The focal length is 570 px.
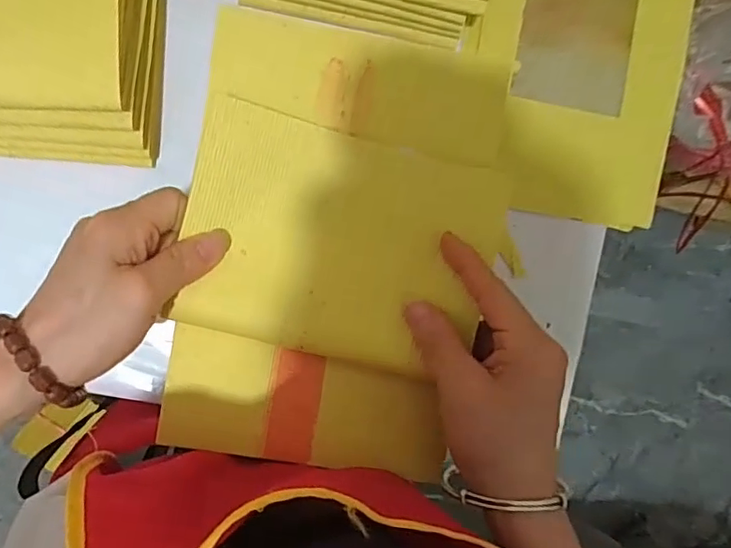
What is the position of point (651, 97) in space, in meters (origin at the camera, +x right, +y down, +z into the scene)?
(0.210, -0.130, 0.468)

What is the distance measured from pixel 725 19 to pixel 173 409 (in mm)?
556

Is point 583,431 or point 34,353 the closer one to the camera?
point 34,353

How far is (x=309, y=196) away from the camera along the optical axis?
0.290 metres

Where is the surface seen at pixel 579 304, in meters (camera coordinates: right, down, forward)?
(0.160, 0.025, 0.460)

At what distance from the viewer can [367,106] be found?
0.311 m

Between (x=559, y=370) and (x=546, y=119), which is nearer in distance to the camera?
(x=559, y=370)

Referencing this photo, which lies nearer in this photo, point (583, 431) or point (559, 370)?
point (559, 370)

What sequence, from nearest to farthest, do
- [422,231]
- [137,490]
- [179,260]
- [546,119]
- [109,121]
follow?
[137,490] < [179,260] < [422,231] < [109,121] < [546,119]

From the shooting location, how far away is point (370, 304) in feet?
0.966

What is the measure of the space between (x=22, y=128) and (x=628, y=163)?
0.427 m

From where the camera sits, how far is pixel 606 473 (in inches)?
59.15

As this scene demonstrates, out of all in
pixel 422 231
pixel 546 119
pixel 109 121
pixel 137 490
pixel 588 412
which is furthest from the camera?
pixel 588 412

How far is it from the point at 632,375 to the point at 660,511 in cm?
36.3

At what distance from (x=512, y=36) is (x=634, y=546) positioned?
1.486m

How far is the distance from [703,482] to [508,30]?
58.90 inches

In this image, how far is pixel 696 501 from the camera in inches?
60.35

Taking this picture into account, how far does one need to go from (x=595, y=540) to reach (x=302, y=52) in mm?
1270

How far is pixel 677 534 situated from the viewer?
1520mm

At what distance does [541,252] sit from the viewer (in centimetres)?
44.6

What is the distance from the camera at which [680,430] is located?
4.977 ft

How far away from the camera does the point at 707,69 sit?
0.565 metres

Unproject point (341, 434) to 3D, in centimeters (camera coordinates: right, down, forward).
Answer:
(-1.4, 8.8, 30.4)
